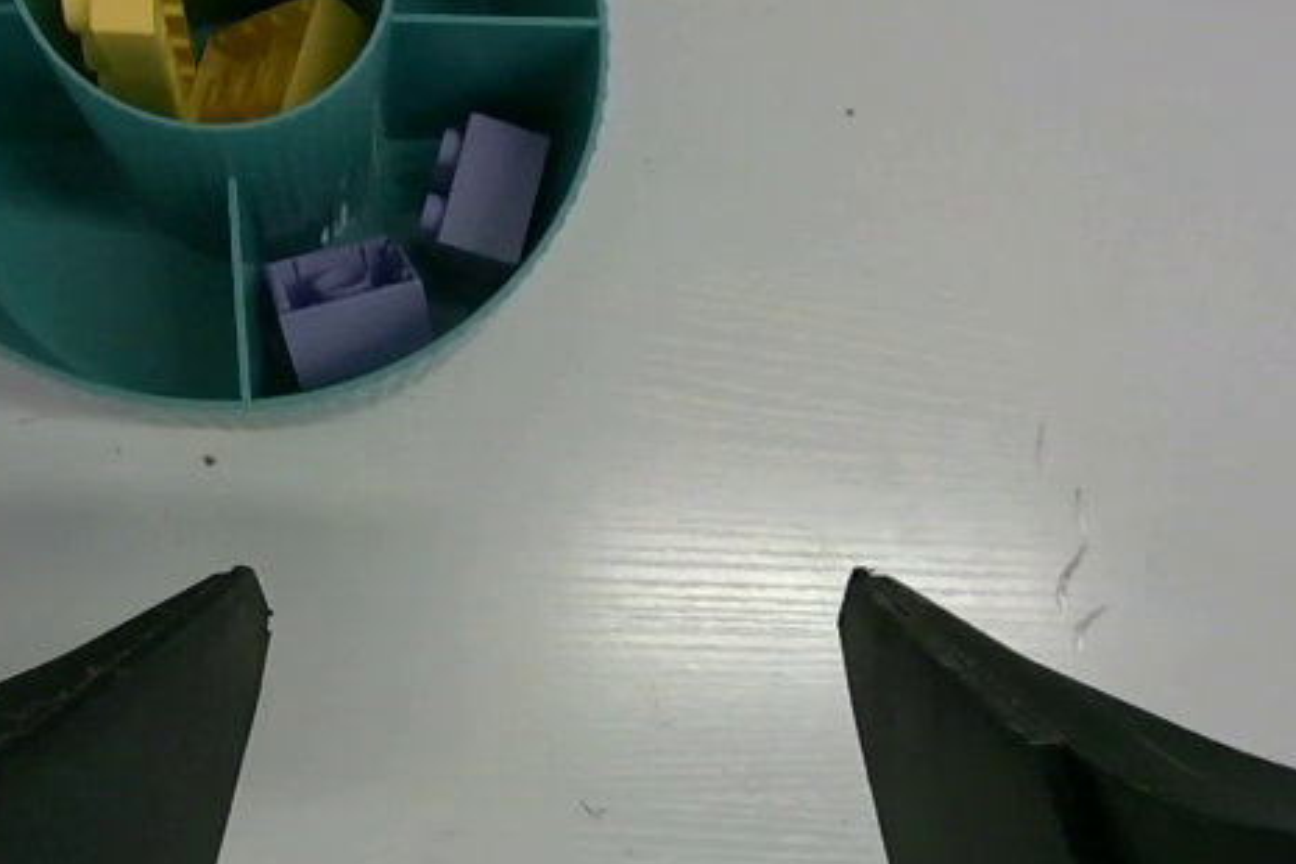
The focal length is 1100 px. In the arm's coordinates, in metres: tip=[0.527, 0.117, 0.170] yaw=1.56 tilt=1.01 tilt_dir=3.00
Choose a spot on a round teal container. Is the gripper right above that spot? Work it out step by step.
Round teal container: pixel (90, 232)
Going straight down, the gripper lands at: (459, 602)
Error right in the image ≈ -0.091 m
Error up in the image ≈ 0.087 m
Image right, in the arm's axes = (cos(yaw), sin(yaw)) = (cos(1.56), sin(1.56)) = (0.011, 1.000)
Image up, in the arm's axes = (-sin(yaw), cos(yaw)) = (-1.000, 0.011)
Move = error right · image right + error up · image up = -0.091 · (0.011, 1.000) + 0.087 · (-1.000, 0.011) = (-0.088, -0.090) m
New position = tip + move = (0.527, 0.117) + (-0.088, -0.090) = (0.439, 0.027) m
Distance to move = √((-0.088)² + (-0.090)²) = 0.126 m
Lined up (within 0.02 m)? 0.126 ≥ 0.02, so no
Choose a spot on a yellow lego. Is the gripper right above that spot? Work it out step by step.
Yellow lego: pixel (121, 1)
Going straight down, the gripper lands at: (459, 602)
Error right in the image ≈ -0.065 m
Error up in the image ≈ 0.094 m
Image right, in the arm's axes = (cos(yaw), sin(yaw)) = (cos(1.56), sin(1.56)) = (0.011, 1.000)
Image up, in the arm's axes = (-sin(yaw), cos(yaw)) = (-1.000, 0.011)
Move = error right · image right + error up · image up = -0.065 · (0.011, 1.000) + 0.094 · (-1.000, 0.011) = (-0.095, -0.064) m
New position = tip + move = (0.527, 0.117) + (-0.095, -0.064) = (0.432, 0.053) m
Distance to move = √((-0.095)² + (-0.064)²) = 0.115 m
Lined up (within 0.02 m)? 0.115 ≥ 0.02, so no
